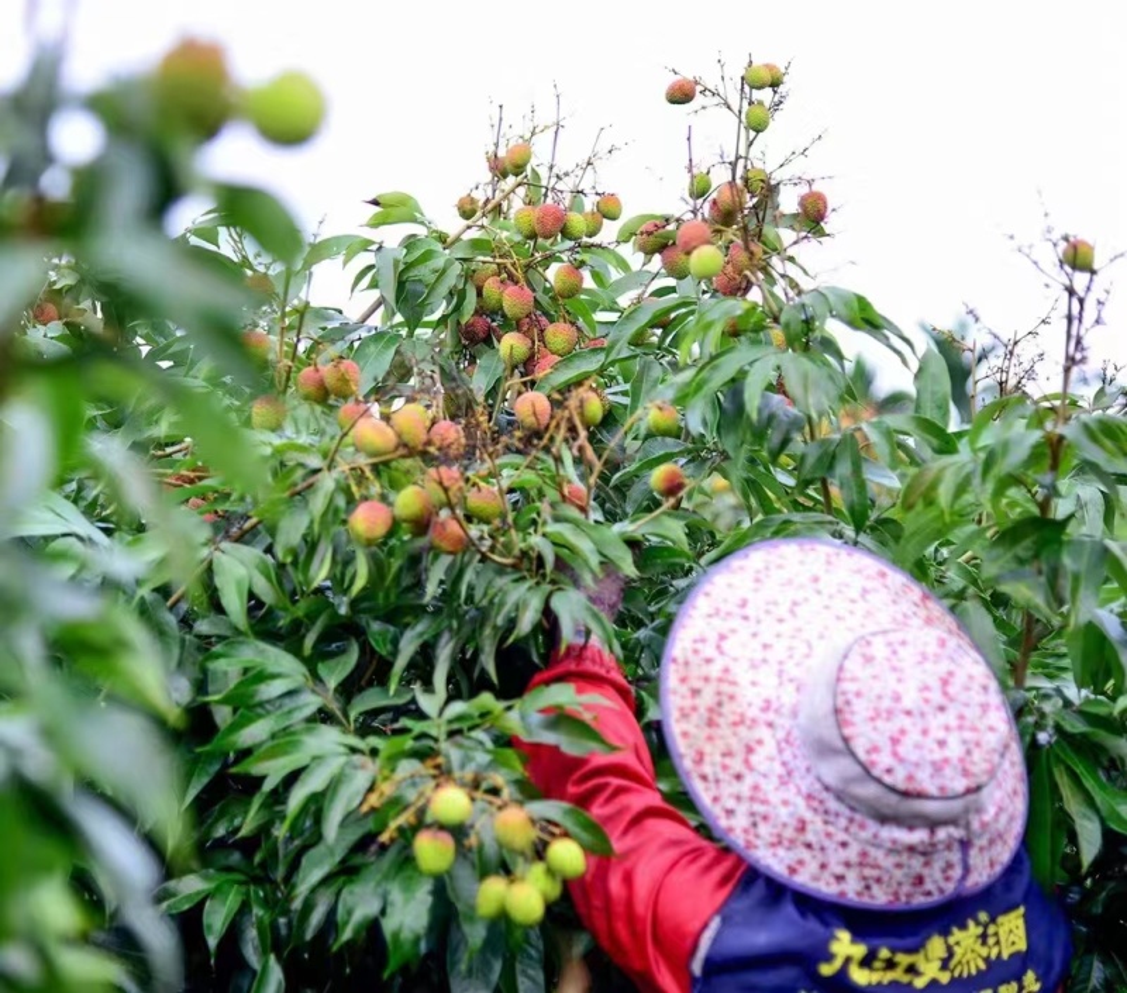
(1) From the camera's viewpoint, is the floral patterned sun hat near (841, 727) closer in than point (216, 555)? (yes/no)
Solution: Yes
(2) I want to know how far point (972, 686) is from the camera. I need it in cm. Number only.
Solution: 226.6
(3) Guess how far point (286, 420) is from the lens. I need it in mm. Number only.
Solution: 2802
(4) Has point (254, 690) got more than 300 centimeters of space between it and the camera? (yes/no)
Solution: No
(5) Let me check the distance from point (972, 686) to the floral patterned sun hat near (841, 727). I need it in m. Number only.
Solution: 0.130
